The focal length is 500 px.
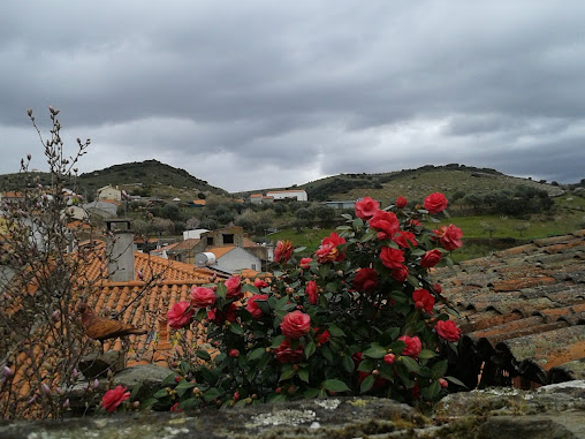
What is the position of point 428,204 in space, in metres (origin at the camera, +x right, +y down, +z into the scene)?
(0.79, -0.09, 2.90)

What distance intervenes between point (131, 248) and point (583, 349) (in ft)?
38.3

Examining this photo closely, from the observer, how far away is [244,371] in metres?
2.63

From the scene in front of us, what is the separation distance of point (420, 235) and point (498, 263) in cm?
461

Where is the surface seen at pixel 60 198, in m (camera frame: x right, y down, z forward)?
(-1.69, -0.15, 3.61)

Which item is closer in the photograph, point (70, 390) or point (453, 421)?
point (453, 421)

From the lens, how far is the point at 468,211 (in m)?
46.1

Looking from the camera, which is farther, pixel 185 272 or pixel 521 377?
pixel 185 272

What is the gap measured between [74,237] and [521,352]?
10.7 feet

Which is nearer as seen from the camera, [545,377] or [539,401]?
[539,401]

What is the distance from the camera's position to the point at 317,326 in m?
2.57

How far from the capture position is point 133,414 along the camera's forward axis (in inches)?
52.5

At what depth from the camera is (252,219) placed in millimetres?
52934

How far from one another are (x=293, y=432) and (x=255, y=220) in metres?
51.6

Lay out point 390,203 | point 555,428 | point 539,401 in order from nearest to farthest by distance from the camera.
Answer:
point 555,428 → point 539,401 → point 390,203

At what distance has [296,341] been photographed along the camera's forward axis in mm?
2362

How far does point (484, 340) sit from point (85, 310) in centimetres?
277

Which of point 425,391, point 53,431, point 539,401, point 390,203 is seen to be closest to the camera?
point 53,431

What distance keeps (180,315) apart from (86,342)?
26.0 inches

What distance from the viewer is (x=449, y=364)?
14.1 feet

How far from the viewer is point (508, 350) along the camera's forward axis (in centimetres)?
322

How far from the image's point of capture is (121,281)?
12333mm

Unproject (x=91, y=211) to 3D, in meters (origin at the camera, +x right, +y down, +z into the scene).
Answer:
(-1.80, -0.07, 4.45)
